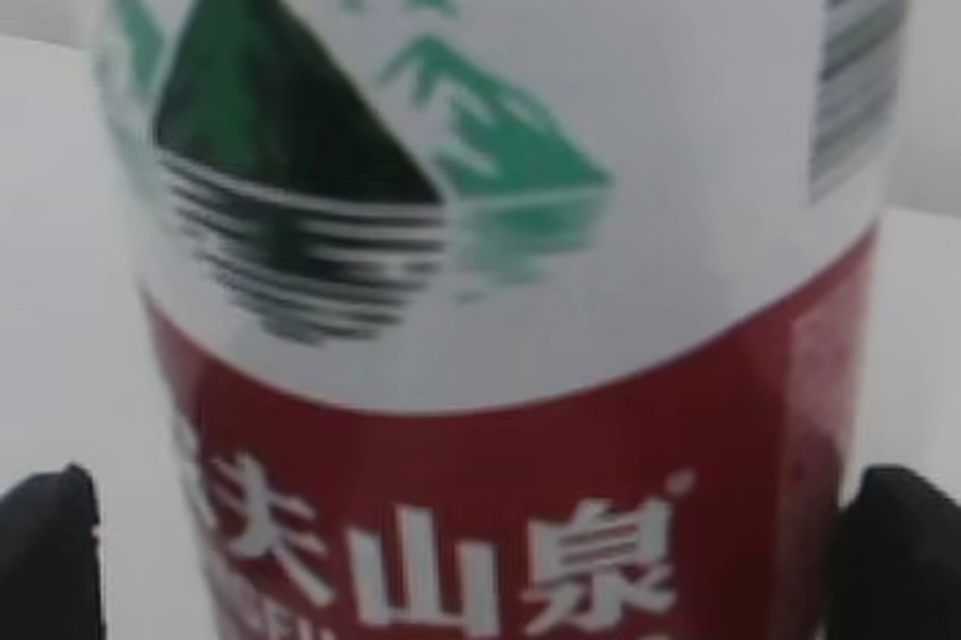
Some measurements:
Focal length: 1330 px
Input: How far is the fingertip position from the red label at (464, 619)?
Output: Distance is 2.1 centimetres.
